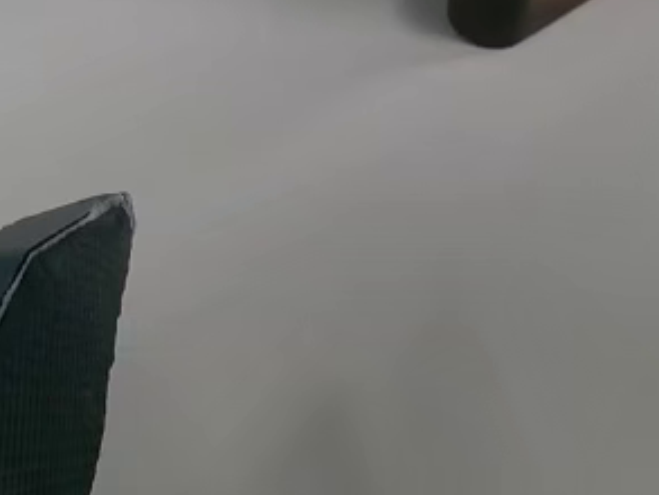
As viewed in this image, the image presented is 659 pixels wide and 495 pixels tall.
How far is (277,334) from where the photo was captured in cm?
15.3

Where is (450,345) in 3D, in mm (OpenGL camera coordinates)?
(21, -16, -154)

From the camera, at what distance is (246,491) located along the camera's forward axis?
0.13 m

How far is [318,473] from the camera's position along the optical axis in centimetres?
13.9

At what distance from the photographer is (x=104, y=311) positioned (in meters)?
0.09

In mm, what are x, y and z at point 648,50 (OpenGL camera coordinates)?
(76, 47, -206)

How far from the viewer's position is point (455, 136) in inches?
7.49

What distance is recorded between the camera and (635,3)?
0.22 meters

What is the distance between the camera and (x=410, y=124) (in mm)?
193

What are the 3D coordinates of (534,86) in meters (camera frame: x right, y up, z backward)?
(0.047, 0.037, -0.200)

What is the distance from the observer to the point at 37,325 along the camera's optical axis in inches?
3.00

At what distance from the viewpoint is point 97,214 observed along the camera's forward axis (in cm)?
9.2
